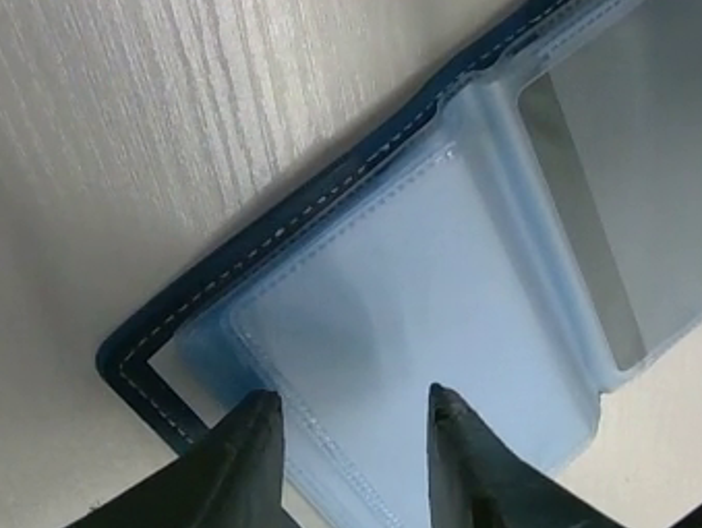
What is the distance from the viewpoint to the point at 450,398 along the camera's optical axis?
138mm

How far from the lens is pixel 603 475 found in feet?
0.756

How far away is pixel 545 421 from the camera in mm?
190

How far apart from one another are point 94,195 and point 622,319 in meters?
0.124

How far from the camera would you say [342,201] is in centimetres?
14.3

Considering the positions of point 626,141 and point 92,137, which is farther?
point 626,141

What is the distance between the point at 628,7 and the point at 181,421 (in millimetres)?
113

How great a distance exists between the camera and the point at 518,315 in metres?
0.172

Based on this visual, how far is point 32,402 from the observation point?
13.1 cm

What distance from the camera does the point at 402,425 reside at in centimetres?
16.8

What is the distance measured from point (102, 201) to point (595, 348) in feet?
0.392

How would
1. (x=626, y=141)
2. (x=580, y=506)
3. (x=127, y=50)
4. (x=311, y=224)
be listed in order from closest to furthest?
(x=580, y=506)
(x=127, y=50)
(x=311, y=224)
(x=626, y=141)

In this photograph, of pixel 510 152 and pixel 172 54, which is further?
pixel 510 152

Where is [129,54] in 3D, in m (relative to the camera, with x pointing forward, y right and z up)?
(0.121, -0.033, 0.031)

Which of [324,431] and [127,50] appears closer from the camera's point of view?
[127,50]

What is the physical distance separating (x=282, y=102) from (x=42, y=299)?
50 millimetres

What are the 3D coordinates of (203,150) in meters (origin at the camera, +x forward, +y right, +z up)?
(0.132, -0.024, 0.018)

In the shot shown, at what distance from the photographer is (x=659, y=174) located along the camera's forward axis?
0.176 metres

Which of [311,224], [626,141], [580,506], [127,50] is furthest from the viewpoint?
[626,141]

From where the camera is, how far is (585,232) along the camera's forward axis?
0.173 meters

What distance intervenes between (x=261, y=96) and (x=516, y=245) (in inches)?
2.45

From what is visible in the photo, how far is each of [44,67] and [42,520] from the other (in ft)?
0.254

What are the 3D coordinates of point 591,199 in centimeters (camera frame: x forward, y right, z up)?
(17.0, 5.0, 1.3)
